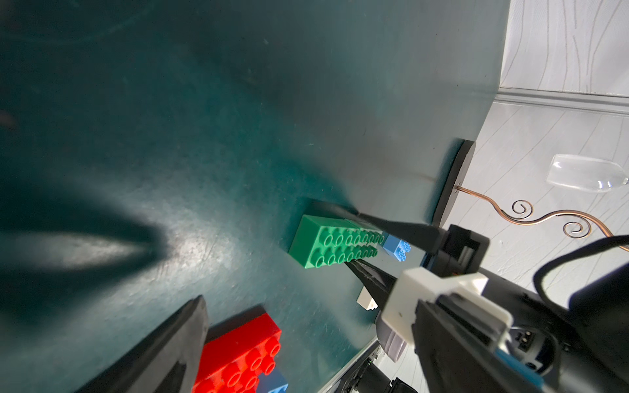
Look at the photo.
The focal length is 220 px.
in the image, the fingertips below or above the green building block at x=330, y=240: below
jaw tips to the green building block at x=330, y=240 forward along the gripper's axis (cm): 6.5
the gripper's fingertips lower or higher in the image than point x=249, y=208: lower
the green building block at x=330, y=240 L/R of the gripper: right
